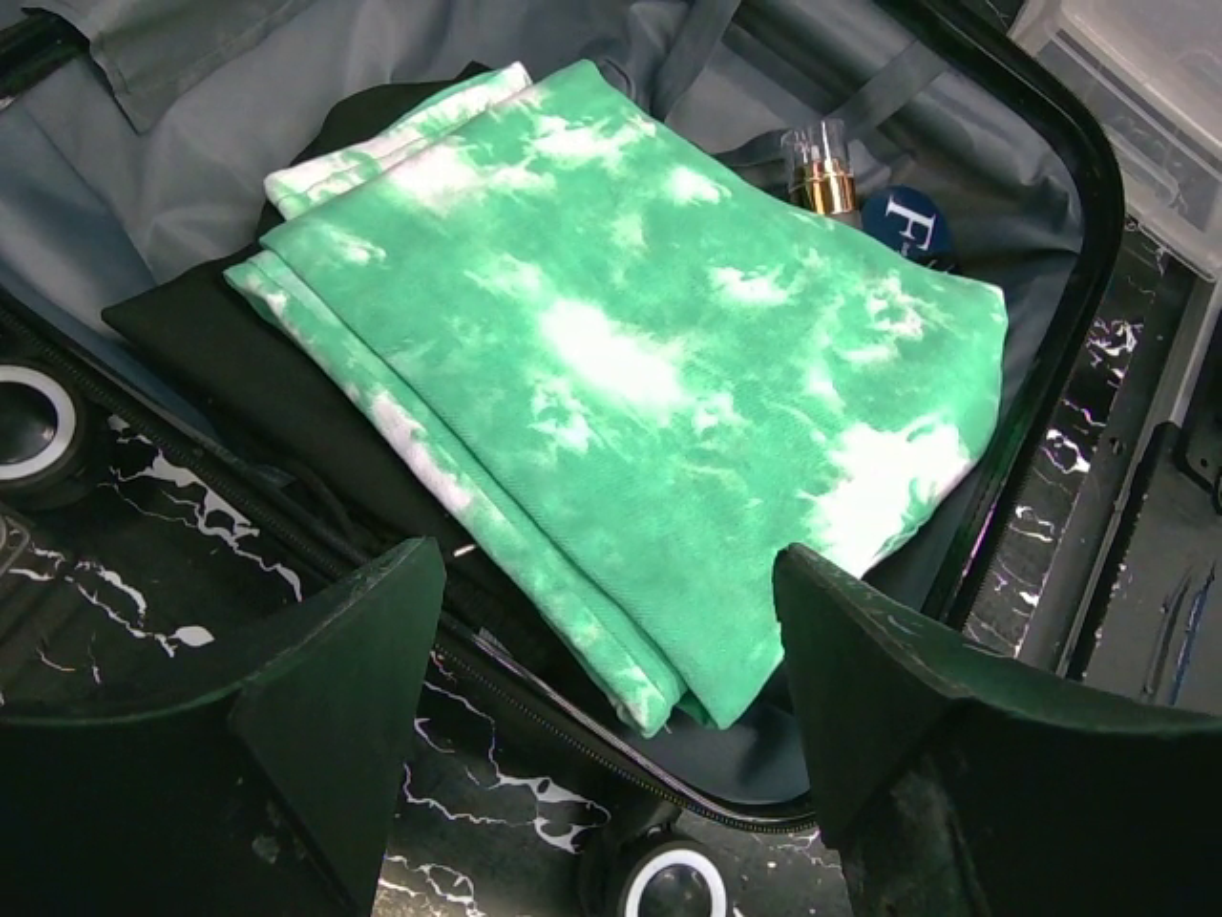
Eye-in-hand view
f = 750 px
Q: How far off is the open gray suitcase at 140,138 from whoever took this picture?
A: 0.319 meters.
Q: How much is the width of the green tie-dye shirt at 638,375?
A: 0.278 meters.
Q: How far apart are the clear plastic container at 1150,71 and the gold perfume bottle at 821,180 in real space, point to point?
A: 0.272 meters.
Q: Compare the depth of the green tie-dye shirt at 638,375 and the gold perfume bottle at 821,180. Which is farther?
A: The gold perfume bottle.
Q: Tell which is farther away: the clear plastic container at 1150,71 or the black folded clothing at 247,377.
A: The clear plastic container.
